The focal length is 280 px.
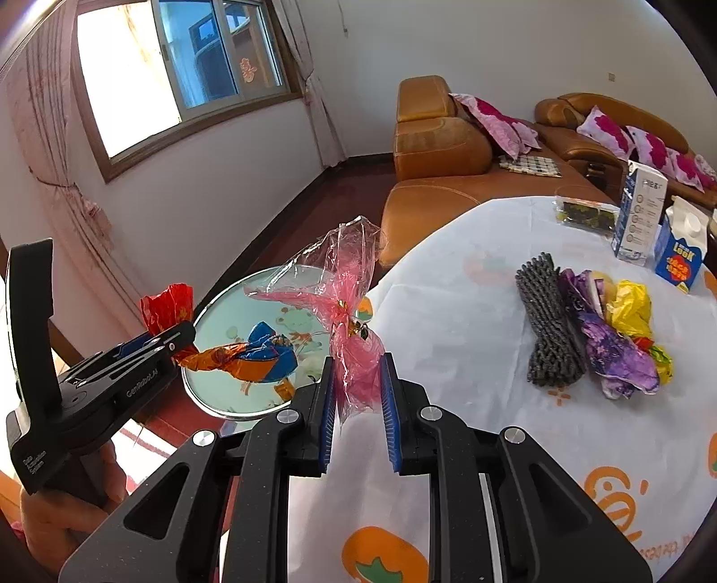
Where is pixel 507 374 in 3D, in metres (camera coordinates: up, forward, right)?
(-0.062, 0.185, 0.118)

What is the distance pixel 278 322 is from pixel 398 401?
36.2 cm

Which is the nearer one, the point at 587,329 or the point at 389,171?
the point at 587,329

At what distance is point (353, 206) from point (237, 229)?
873 millimetres

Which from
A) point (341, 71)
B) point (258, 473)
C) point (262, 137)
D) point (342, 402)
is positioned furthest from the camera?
point (341, 71)

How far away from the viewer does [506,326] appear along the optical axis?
21.5 centimetres

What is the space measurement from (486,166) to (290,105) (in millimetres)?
1622

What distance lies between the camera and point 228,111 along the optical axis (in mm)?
1230

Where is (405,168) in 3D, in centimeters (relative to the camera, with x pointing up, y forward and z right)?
(53.8, 108.8, 21.8)

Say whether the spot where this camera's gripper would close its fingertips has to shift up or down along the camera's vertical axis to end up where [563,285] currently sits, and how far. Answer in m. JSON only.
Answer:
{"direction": "up", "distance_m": 0.044}

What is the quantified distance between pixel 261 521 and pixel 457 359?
188mm

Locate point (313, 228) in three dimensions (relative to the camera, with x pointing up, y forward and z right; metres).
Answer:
(0.458, 1.860, -0.286)

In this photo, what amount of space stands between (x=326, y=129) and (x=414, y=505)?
8.471 feet

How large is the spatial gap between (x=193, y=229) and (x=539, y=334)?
1.398m

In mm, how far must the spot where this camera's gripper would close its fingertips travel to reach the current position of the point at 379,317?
130

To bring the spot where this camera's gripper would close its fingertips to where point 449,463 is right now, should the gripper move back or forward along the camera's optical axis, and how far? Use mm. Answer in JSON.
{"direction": "back", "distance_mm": 73}

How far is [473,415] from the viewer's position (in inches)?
6.43

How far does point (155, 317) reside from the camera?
181mm

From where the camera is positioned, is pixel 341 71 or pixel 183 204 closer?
pixel 183 204

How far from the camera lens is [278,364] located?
17.1 centimetres

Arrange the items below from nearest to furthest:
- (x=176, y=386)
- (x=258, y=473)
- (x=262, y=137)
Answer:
(x=258, y=473), (x=176, y=386), (x=262, y=137)

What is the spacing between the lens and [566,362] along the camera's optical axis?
0.149 m

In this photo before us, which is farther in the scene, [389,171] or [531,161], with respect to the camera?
[389,171]

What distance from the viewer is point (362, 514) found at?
0.132 metres

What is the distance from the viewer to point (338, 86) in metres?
1.991

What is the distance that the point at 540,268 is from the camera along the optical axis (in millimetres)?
210

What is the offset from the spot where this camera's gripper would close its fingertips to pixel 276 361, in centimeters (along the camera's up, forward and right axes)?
(-0.7, 4.2, -5.2)
